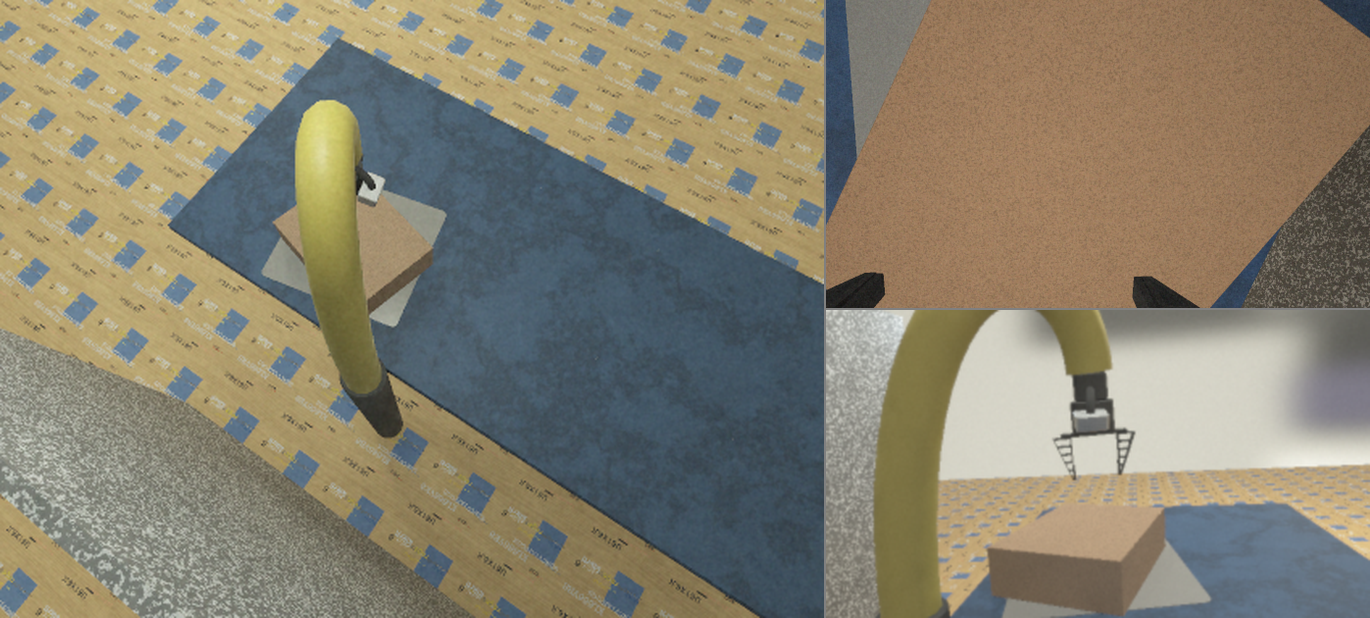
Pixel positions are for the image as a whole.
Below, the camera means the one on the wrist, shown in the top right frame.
Question: Please estimate how far the box at (x=1095, y=144) lies from pixel (x=896, y=67).
Answer: Looks like 15.6 centimetres.

Question: Measure how much further back pixel (x=896, y=67) is relative to pixel (x=1129, y=11).
Answer: Roughly 6.0 centimetres.

Question: How far is the box at (x=1095, y=144) from where the picture was taken?
Answer: The camera is 16.2 centimetres from the box at (x=1095, y=144).

Question: Along the viewing direction, how far away is pixel (x=1186, y=55)?
Answer: Somewhere near 15.8 centimetres.

Question: Report the depth value at pixel (x=1107, y=80).
Answer: Estimated at 15.6 centimetres.

